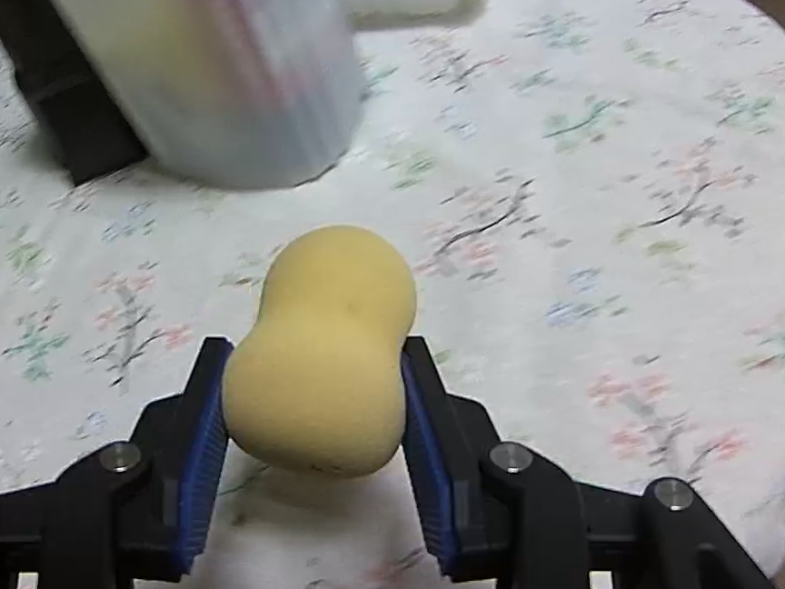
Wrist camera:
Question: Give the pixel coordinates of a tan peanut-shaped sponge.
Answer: (338, 354)

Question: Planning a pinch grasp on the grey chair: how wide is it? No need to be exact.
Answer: I don't see a grey chair.

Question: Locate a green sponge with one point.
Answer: I can't spot any green sponge.

